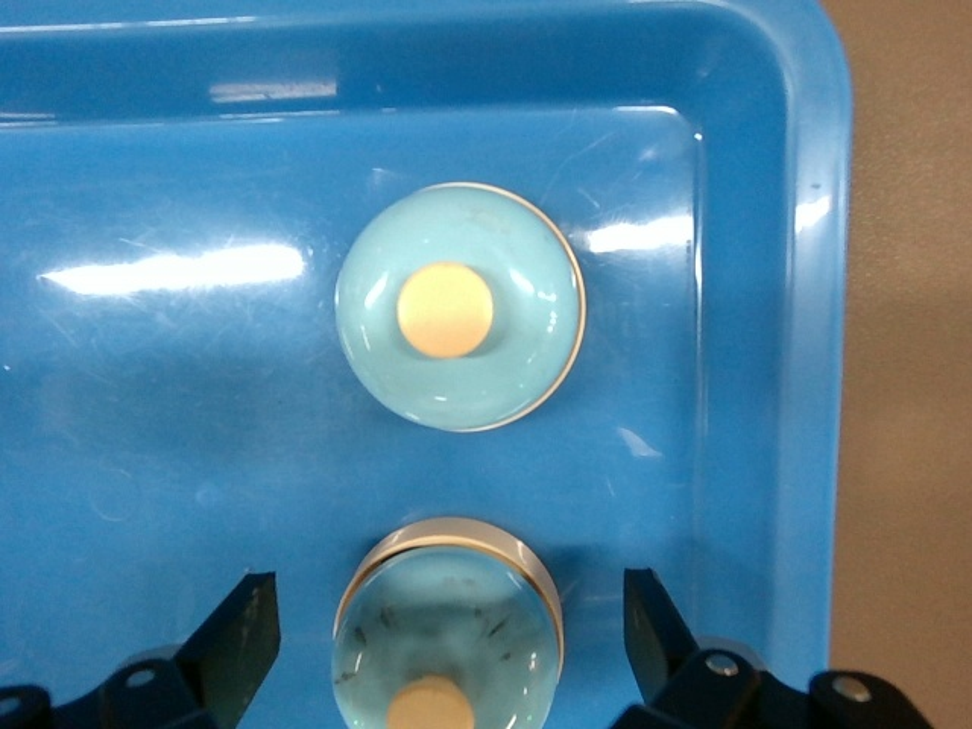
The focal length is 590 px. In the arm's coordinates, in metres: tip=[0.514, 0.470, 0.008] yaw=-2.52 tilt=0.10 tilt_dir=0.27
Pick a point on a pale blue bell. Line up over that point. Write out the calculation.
Pale blue bell: at (447, 617)
Where the gripper would land: (450, 580)
Error right in the image ~ 0.003 m
Error up in the image ~ 0.003 m
Image right, in the arm's axes = (cos(yaw), sin(yaw)) = (cos(-2.52), sin(-2.52)) = (-0.813, -0.582)
Image up, in the arm's axes = (-sin(yaw), cos(yaw)) = (0.582, -0.813)
Move = error right * image right + error up * image up = 0.003 * (-0.813, -0.582) + 0.003 * (0.582, -0.813) = (-0.001, -0.004) m
Goal = tip + move = (0.514, 0.470) + (-0.001, -0.004) = (0.513, 0.466) m
Length of the move = sqrt((-0.001)**2 + (-0.004)**2) = 0.004 m
Already lined up (within 0.02 m)? 0.004 < 0.02, so yes
